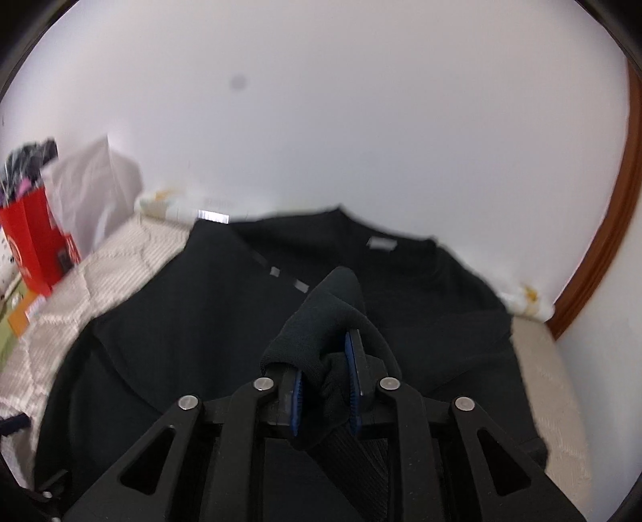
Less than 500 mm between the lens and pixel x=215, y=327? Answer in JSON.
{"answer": true}
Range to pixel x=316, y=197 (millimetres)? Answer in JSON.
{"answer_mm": 387}
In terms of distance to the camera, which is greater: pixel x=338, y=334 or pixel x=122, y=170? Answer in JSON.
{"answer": "pixel x=122, y=170"}
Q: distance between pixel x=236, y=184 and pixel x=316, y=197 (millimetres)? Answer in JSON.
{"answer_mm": 144}
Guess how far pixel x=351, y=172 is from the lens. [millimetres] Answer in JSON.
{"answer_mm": 357}
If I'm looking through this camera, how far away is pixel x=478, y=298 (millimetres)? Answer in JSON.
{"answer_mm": 358}
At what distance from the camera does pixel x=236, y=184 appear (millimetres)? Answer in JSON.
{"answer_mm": 392}
